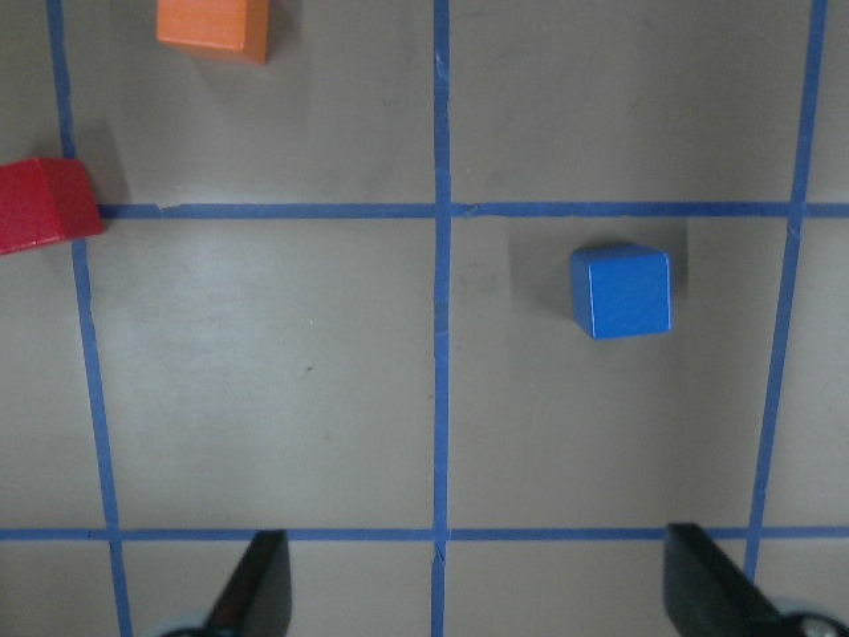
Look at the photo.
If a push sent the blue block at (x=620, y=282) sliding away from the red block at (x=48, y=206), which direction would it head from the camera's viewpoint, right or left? right
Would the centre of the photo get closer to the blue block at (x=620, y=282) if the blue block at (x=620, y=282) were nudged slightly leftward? yes
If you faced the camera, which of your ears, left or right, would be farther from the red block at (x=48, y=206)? left
